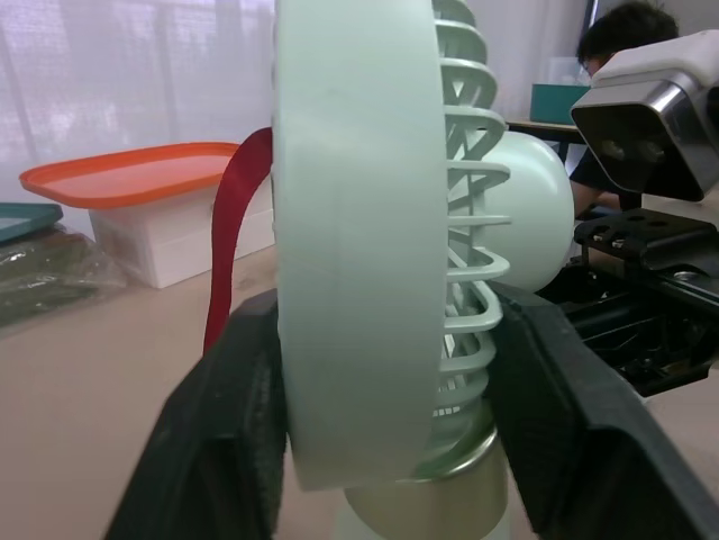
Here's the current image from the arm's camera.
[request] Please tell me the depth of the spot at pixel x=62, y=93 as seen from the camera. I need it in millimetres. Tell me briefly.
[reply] Seen from the camera, the spot at pixel x=62, y=93 lies at a depth of 615 millimetres.
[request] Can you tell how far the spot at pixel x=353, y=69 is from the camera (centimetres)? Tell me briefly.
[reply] Seen from the camera, the spot at pixel x=353, y=69 lies at a depth of 6.6 centimetres.
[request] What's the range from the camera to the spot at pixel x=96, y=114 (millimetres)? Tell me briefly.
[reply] The camera sees the spot at pixel x=96, y=114 at a depth of 657 millimetres.
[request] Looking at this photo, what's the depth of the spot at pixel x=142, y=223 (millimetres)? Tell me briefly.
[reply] The distance from the camera to the spot at pixel x=142, y=223 is 410 millimetres.
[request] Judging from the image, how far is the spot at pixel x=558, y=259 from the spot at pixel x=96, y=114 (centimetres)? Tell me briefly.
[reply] The spot at pixel x=558, y=259 and the spot at pixel x=96, y=114 are 73.3 centimetres apart.
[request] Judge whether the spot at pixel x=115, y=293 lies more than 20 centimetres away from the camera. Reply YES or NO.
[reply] YES.
